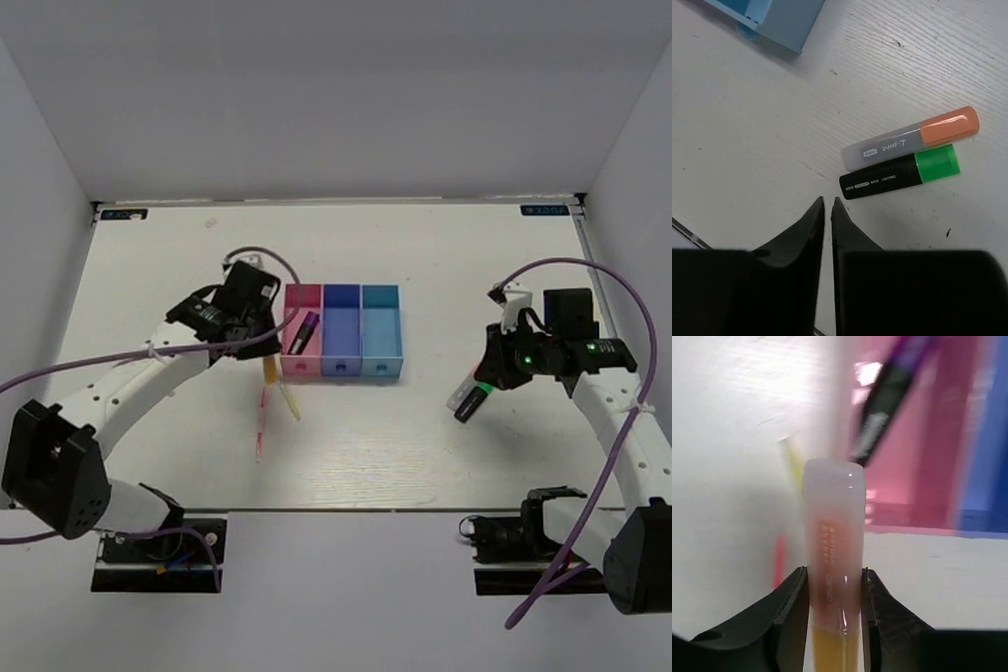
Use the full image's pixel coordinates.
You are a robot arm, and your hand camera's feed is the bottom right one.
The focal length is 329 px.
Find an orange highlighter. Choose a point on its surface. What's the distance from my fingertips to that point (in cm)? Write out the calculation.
Where the fingertips would meet: pixel (835, 575), depth ≈ 14.9 cm
Orange highlighter: pixel (833, 527), depth ≈ 12.7 cm
Ahead = object depth − fingertip depth = 12.7 − 14.9 = -2.2 cm
Right of the fingertips ≈ 0.0 cm
Down from the fingertips ≈ -2.1 cm
Distance = √(ahead² + right² + down²) = √((-2.2)² + 0.0² + (-2.1)²) = 3.0 cm
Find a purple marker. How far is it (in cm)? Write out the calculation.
Location: (886, 399)
Edges: (871, 385), (902, 402)
Apparent size = √((902 − 871)² + (402 − 385)²) = 35 px
True size ≈ 2.5 cm
Distance from the camera = focal length × true size / apparent size = 329 × 2.5 / 35 = 23.5 cm
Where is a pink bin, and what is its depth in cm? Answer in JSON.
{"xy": [921, 444], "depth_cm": 25.7}
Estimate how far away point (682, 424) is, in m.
0.22
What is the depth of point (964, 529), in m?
0.22
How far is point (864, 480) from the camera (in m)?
0.12
